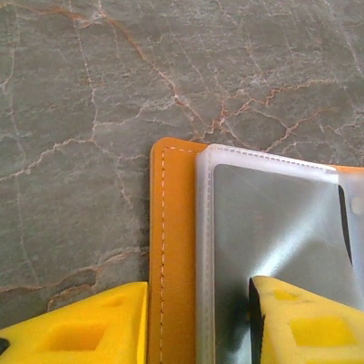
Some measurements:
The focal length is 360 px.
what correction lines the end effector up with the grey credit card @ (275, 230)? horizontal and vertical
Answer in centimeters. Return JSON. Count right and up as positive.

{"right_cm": 2.2, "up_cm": 0.8}

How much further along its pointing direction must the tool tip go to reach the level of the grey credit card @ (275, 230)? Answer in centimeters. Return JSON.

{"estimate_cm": 2.0}

